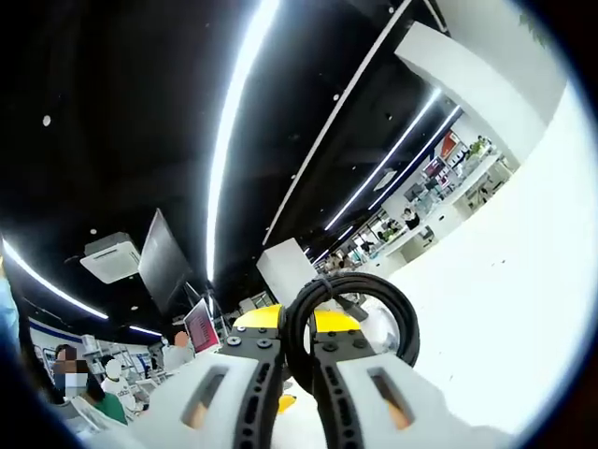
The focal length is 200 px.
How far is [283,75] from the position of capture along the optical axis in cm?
174.6

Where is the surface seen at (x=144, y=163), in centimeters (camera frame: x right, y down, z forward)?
(-177.1, -69.9, 167.8)

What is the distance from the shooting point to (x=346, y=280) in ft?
0.359

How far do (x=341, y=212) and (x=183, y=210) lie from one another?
4098 mm

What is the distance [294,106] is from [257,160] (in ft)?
3.069

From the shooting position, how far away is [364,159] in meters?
4.088

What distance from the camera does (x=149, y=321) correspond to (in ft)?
10.900

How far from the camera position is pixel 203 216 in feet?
9.548

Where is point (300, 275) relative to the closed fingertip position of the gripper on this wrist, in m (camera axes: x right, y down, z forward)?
(0.028, 1.174, 4.507)

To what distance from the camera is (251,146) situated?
2.429 metres

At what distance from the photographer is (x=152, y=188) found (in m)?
1.997

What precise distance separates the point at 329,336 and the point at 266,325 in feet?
0.100

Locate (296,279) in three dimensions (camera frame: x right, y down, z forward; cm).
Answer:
(-4.9, 130.0, 455.1)

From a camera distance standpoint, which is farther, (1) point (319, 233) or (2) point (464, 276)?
(1) point (319, 233)

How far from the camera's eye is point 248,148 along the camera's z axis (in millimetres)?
2424

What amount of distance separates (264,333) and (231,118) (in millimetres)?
2114

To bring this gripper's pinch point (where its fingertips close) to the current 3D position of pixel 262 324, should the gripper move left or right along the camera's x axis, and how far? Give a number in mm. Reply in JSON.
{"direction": "left", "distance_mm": 29}

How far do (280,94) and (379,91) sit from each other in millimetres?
1779

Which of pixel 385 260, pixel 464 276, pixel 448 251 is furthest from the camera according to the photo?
pixel 385 260

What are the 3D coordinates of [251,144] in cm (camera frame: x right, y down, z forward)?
(-61.6, -104.5, 240.3)

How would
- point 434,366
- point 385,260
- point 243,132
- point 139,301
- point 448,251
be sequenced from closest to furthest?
1. point 434,366
2. point 448,251
3. point 243,132
4. point 385,260
5. point 139,301

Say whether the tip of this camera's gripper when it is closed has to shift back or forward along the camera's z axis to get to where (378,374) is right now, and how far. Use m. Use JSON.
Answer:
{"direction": "back", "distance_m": 0.077}

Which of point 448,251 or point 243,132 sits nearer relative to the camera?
point 448,251

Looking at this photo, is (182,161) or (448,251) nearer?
(448,251)

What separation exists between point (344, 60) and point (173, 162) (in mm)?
2448

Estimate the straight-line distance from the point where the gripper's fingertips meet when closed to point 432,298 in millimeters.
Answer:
401

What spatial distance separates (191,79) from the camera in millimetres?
1284
